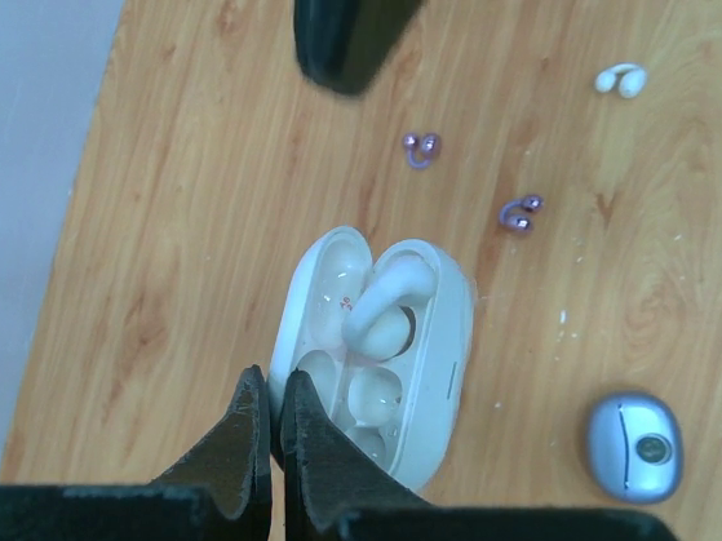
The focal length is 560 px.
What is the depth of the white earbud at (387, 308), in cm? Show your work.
True size ≈ 2.7 cm
Edge pixels: (364, 355), (415, 256)
Size in pixels = sqrt((415 - 364)^2 + (355 - 256)^2) = 111 px
Depth = focal length * true size / size in pixels = 560 * 2.7 / 111 = 13.6 cm
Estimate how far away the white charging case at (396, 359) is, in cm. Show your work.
True size ≈ 4.8 cm
Edge pixels: (280, 330), (463, 376)
Size in pixels = sqrt((463 - 280)^2 + (376 - 330)^2) = 189 px
Depth = focal length * true size / size in pixels = 560 * 4.8 / 189 = 14.2 cm
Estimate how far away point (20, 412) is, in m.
0.589
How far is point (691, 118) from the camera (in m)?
0.338
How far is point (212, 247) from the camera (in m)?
0.499
